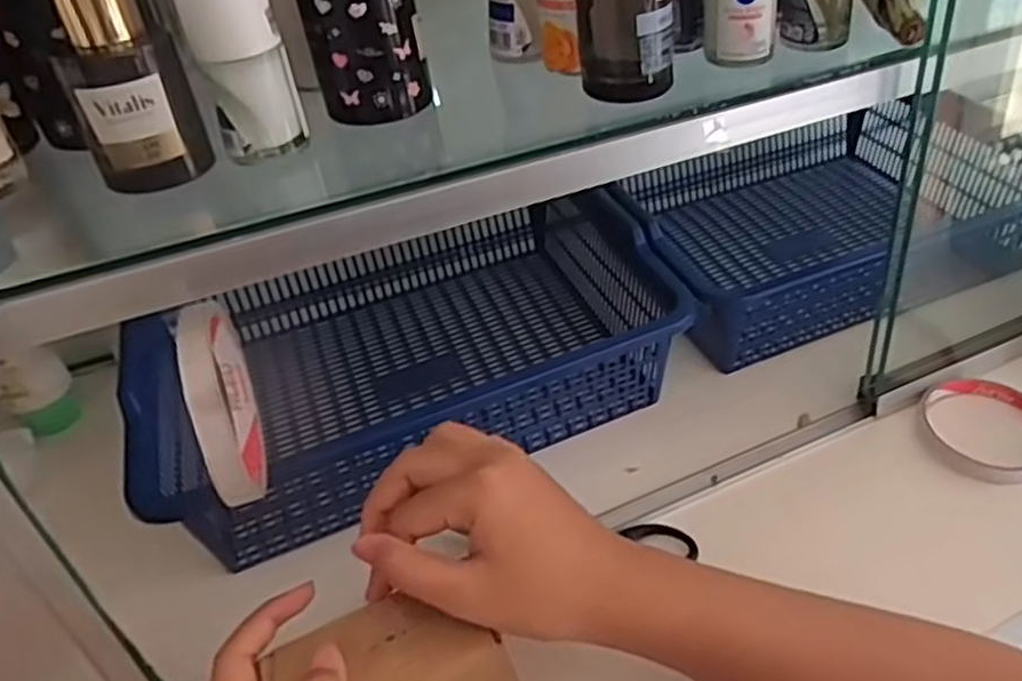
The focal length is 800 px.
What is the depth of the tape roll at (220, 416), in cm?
36.2
